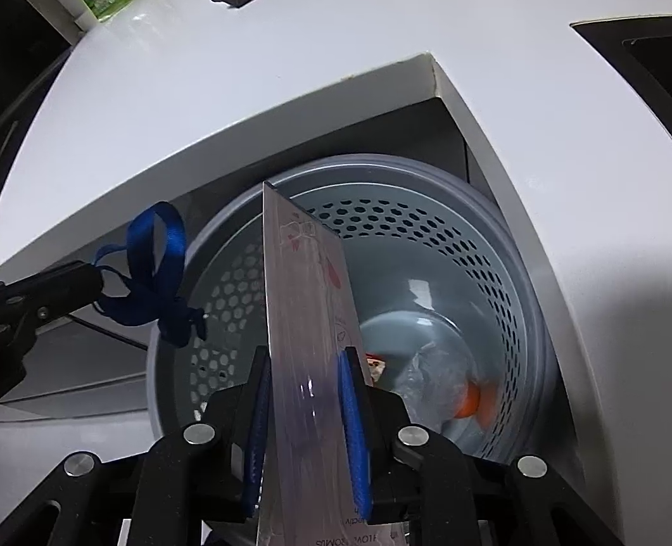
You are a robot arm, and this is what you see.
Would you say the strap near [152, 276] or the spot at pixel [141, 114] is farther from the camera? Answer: I think the spot at pixel [141, 114].
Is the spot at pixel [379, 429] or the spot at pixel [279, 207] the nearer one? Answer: Closer: the spot at pixel [379, 429]
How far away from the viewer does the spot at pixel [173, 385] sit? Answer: Close to 26.0 centimeters.
